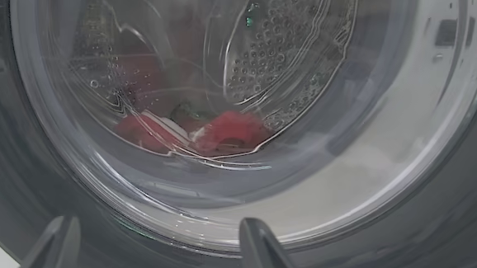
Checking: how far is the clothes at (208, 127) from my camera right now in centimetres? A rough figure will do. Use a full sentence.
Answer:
The clothes at (208, 127) lie at roughly 39 centimetres from the camera.
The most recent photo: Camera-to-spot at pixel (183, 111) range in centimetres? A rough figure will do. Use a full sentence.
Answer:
The spot at pixel (183, 111) is at a depth of 38 centimetres.
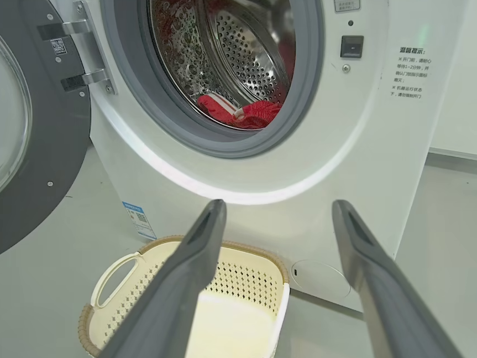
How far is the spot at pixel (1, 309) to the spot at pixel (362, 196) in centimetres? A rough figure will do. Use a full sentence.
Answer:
In the real scene, the spot at pixel (1, 309) and the spot at pixel (362, 196) are separated by 74 centimetres, point to point.
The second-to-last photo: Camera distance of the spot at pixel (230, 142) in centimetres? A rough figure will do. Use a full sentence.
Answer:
Relative to the camera, the spot at pixel (230, 142) sits at a depth of 38 centimetres.
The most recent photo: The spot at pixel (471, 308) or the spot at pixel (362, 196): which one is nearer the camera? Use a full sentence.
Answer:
Looking at the spot at pixel (471, 308) and the spot at pixel (362, 196), what sits nearer the lens is the spot at pixel (362, 196).
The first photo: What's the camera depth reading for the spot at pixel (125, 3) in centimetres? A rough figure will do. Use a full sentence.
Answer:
The photo places the spot at pixel (125, 3) at a depth of 32 centimetres.
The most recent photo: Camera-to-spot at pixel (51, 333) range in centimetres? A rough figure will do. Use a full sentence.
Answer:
The range from the camera to the spot at pixel (51, 333) is 52 centimetres.
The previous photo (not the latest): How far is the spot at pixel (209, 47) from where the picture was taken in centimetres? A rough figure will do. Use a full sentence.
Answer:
Seen from the camera, the spot at pixel (209, 47) lies at a depth of 36 centimetres.
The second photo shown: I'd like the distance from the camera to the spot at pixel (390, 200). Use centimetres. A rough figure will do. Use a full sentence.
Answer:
The spot at pixel (390, 200) is at a depth of 30 centimetres.
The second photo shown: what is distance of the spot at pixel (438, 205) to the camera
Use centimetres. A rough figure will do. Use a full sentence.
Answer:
The estimated depth of the spot at pixel (438, 205) from the camera is 67 centimetres.
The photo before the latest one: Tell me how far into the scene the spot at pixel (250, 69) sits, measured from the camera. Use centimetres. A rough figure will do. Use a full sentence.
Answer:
From where the picture was taken, the spot at pixel (250, 69) is about 37 centimetres away.
